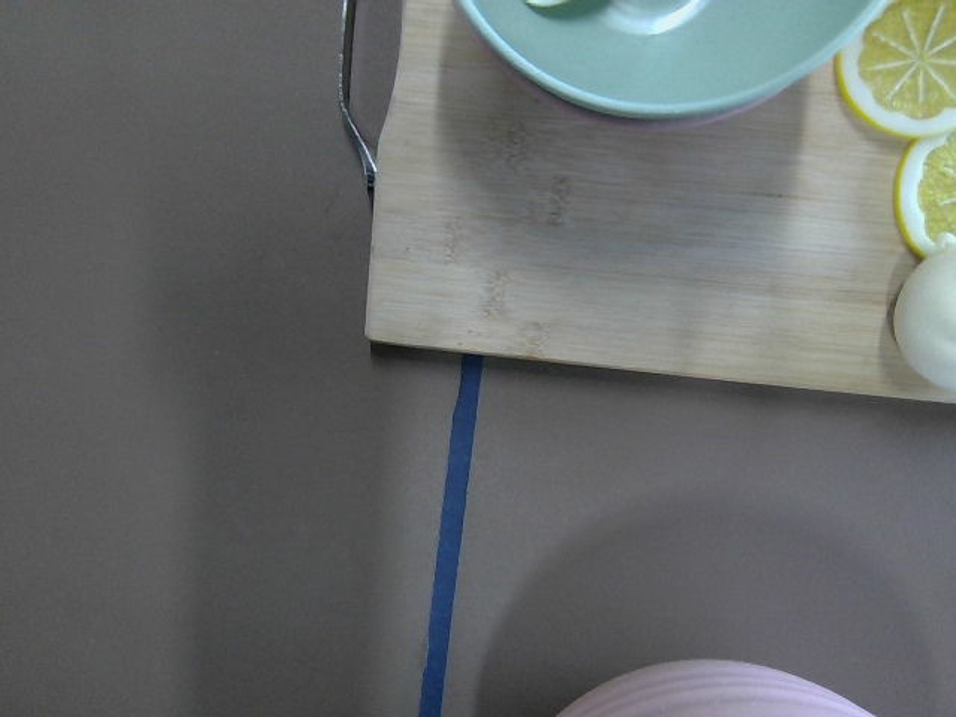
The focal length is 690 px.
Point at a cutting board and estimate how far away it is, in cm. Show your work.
Location: (728, 250)
Endpoints: (380, 168), (894, 223)
Span in pixels = sqrt((894 - 380)^2 + (223 - 168)^2) = 517 px
Actual span ≈ 19.9 cm
Distance from the camera = focal length * actual span / span in pixels = 690 * 19.9 / 517 = 26.6 cm
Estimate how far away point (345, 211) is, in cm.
28.6
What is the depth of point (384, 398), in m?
0.296
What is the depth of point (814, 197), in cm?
26.5
